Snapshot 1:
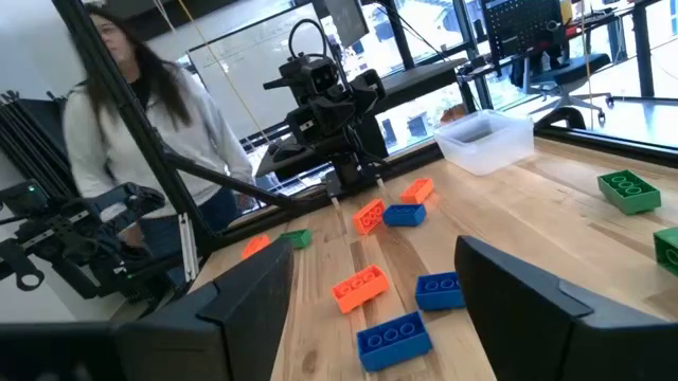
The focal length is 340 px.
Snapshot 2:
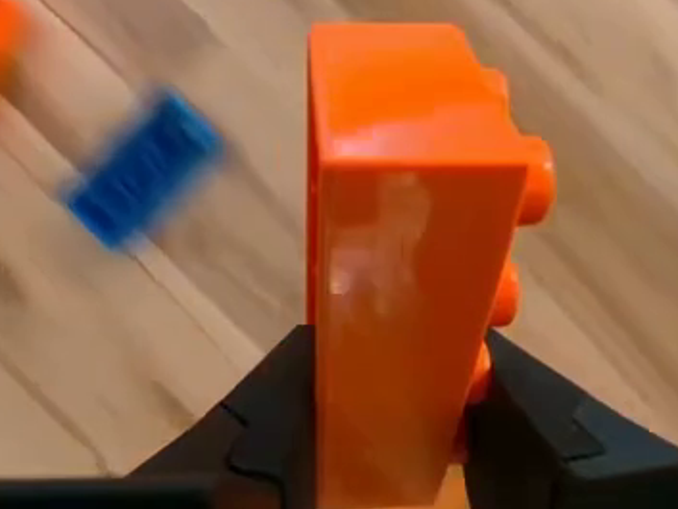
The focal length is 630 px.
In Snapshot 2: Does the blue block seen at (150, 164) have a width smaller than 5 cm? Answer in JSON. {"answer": true}
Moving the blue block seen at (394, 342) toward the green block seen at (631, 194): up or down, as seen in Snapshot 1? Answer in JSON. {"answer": "up"}
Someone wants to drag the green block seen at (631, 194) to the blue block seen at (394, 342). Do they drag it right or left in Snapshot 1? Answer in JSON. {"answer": "left"}
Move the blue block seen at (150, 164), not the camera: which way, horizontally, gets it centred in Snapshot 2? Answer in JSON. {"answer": "right"}
